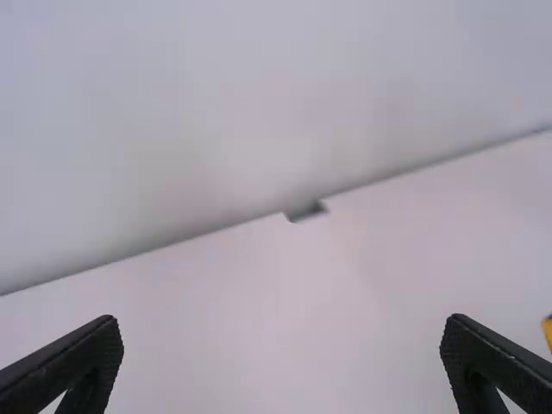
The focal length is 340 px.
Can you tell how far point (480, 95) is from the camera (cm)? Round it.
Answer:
about 57 cm
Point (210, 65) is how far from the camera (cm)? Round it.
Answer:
about 36 cm
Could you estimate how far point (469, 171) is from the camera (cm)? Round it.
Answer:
about 60 cm
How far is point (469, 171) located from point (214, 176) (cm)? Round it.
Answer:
about 45 cm
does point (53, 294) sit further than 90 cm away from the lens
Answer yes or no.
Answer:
no
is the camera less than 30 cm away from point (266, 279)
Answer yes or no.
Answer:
no
